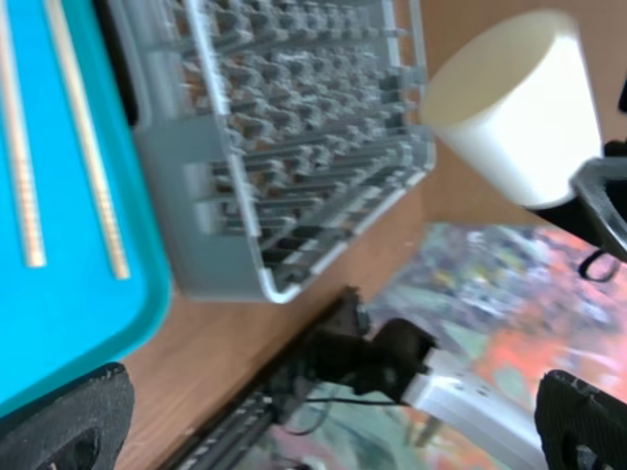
I'd like the distance from the camera to the spot at pixel (229, 201). [inches]
Answer: 13.3 in.
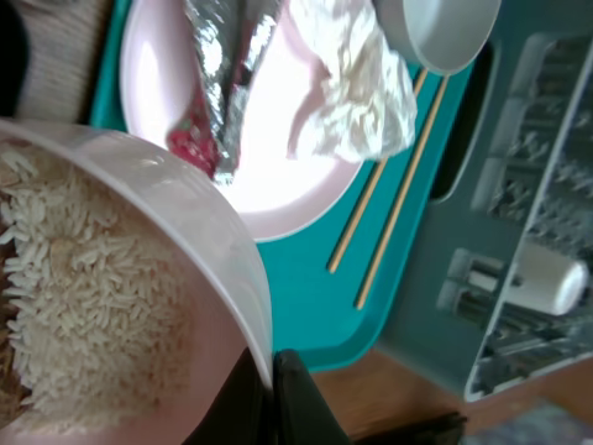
I'd like the distance from the camera to the spot at pixel (239, 193). [inches]
Answer: 10.3 in.
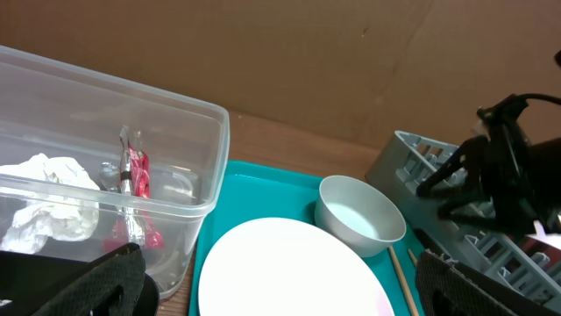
I'd like the distance from the camera to the spot at pixel (494, 46). [inches]
Answer: 23.1 in.
